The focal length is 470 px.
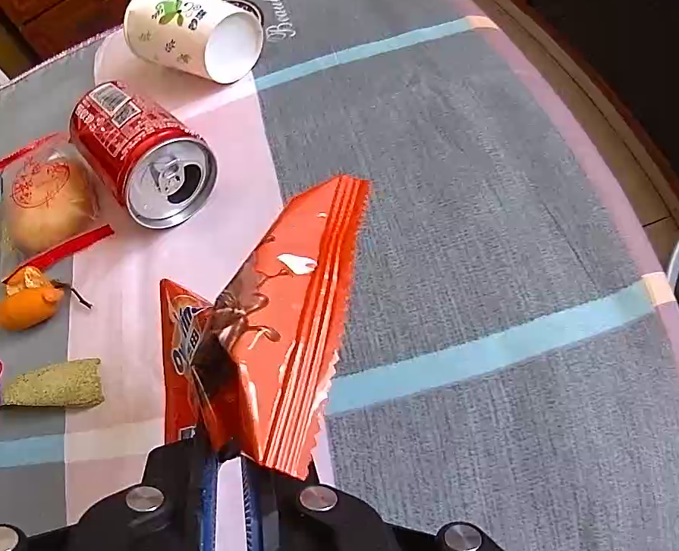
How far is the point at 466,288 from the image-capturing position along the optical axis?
20.3 centimetres

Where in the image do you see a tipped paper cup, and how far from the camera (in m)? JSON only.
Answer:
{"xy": [193, 32], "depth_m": 0.259}

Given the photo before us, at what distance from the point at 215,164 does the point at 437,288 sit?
132mm

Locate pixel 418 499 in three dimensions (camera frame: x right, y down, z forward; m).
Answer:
(0.034, 0.085, 0.166)

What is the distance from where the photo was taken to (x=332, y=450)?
180mm

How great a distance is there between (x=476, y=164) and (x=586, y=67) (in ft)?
2.633

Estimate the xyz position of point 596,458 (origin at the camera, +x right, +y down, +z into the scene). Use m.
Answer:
(0.108, 0.069, 0.158)

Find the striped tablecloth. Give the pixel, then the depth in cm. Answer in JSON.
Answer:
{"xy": [499, 227], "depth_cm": 21.3}

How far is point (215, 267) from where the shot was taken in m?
0.230

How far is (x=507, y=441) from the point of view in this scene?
0.558 feet

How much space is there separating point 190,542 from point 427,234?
0.585ft

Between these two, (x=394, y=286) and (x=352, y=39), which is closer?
(x=394, y=286)

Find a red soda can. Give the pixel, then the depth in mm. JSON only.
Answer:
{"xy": [142, 151], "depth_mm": 206}

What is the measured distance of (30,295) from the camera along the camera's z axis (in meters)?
0.221

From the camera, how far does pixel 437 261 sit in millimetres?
212

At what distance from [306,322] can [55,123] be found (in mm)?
350

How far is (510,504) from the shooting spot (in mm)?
158

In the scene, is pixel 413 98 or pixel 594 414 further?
pixel 413 98

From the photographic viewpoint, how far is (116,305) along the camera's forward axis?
0.759 ft

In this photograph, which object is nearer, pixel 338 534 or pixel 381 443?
pixel 338 534

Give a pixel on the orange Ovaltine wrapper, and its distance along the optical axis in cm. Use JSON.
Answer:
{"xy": [271, 336], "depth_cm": 9.4}
